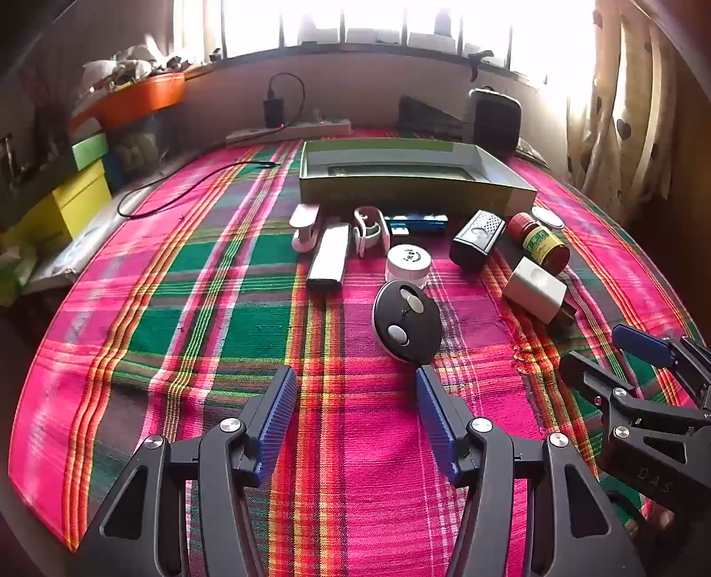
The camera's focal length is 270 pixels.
Question: Nudge the white charger plug a little leftward in the picture: are the silver bar and the white charger plug then further apart or closer together?
Answer: closer together

Question: If this photo were mirrored horizontally, would the power strip appear to the left or right of the white round jar?
Answer: right

Question: To push the white round jar away from the power strip, which side of the white round jar does my hand go on, left or right, from the camera's view?
Answer: left

Question: With y pointing up, when moving the mouse from the black remote to the power strip, is the vertical offset negative or positive?
Answer: positive

Question: For someone standing behind the camera and looking the same way, is the black remote to their left or right?
Answer: right

Question: For a time-of-flight sensor at the lens, would the power strip or the black remote return its echo earlier? Answer the black remote or the power strip.
Answer: the black remote

